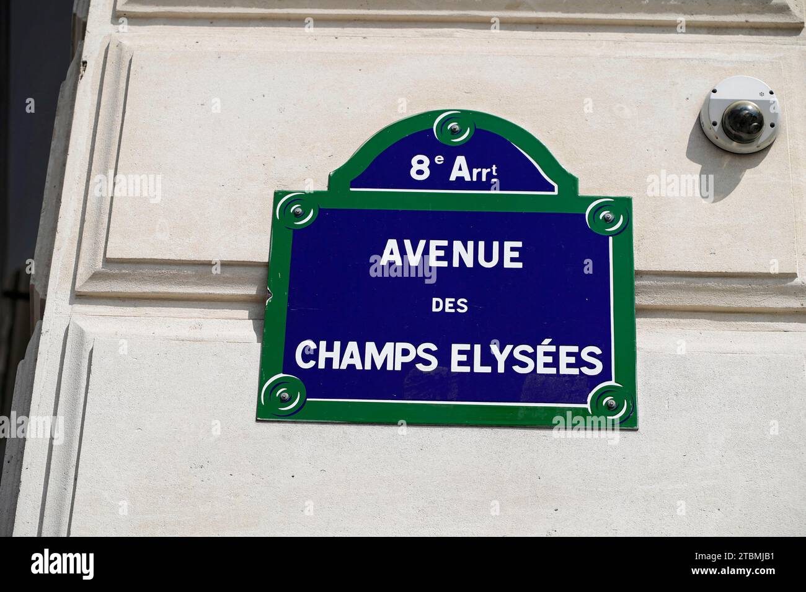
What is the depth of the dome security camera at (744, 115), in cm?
266.4
